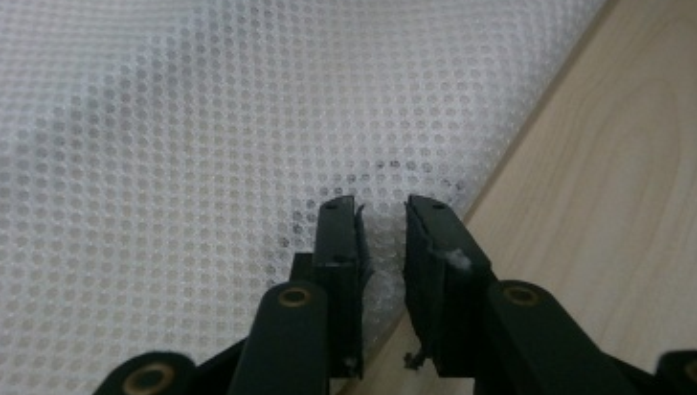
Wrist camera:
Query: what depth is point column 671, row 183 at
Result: 13.8 cm
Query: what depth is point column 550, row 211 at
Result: 13.5 cm
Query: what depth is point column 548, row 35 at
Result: 14.9 cm
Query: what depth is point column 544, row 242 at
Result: 13.2 cm
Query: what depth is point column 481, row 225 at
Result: 13.4 cm
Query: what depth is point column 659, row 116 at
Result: 14.7 cm
